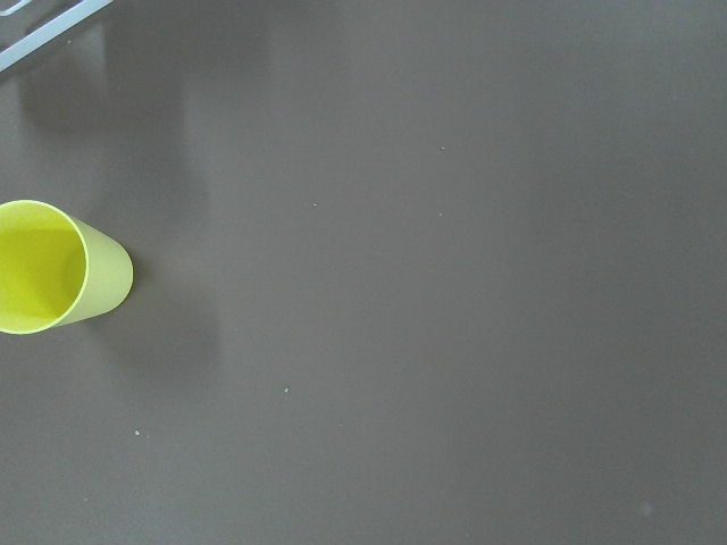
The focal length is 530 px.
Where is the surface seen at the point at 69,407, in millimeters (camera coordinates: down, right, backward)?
(92, -205, -367)

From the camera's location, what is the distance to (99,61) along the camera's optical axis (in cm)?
38.2

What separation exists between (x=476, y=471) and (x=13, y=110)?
0.42 metres

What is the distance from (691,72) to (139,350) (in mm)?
444

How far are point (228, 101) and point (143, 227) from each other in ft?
0.36

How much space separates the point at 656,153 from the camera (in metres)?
0.38

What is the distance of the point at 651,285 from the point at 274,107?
11.69 inches

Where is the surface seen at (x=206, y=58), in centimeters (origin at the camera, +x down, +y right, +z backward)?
(-15.7, -11.4, -38.3)

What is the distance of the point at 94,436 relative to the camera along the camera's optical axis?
36.6 centimetres

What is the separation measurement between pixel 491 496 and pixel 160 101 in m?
0.36

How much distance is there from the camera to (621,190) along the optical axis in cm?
37.7

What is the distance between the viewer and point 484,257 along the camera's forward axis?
1.228ft

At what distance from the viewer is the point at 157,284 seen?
37.2 centimetres

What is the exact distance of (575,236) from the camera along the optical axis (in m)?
0.38

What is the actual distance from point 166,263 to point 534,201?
0.27m

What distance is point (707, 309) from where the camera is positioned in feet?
1.22

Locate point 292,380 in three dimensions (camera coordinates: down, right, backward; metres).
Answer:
(0.073, -0.050, -0.368)

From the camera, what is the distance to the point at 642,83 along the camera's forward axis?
382mm
